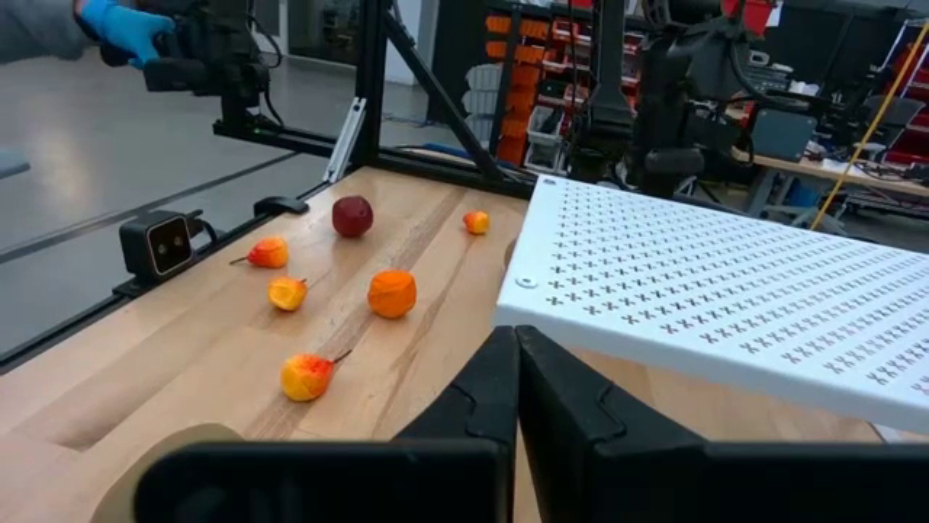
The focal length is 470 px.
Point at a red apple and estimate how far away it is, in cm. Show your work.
Location: (353, 212)
Opposite edges: (352, 196), (352, 237)
Span in pixels = 237 - 196 = 41 px
Physical span: about 4.6 cm
Distance = focal length * physical span / span in pixels = 470 * 4.6 / 41 = 52.7 cm
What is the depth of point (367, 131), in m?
0.770
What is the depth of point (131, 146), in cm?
312.2
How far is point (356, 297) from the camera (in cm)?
43.2
